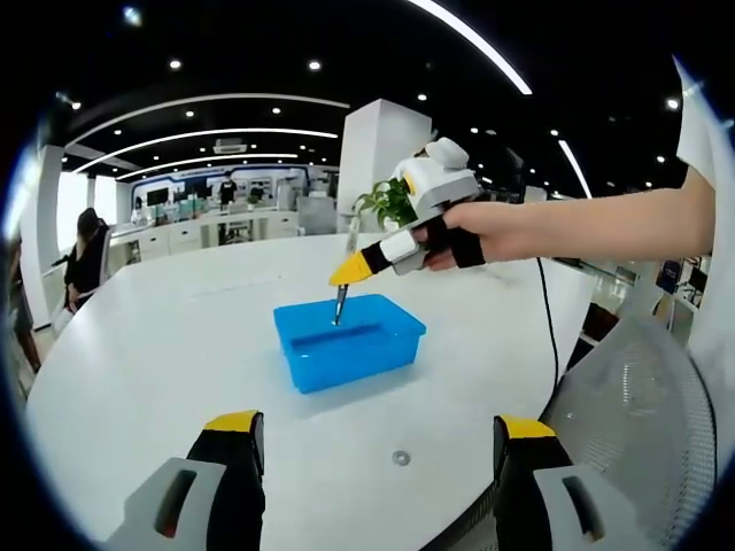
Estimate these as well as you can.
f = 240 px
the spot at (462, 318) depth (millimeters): 451
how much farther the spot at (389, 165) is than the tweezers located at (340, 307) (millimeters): 2586
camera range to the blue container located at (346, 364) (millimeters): 252
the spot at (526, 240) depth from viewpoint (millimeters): 199
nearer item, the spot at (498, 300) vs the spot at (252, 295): spot at (252, 295)
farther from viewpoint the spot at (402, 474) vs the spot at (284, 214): spot at (284, 214)
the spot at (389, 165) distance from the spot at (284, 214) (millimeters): 1505
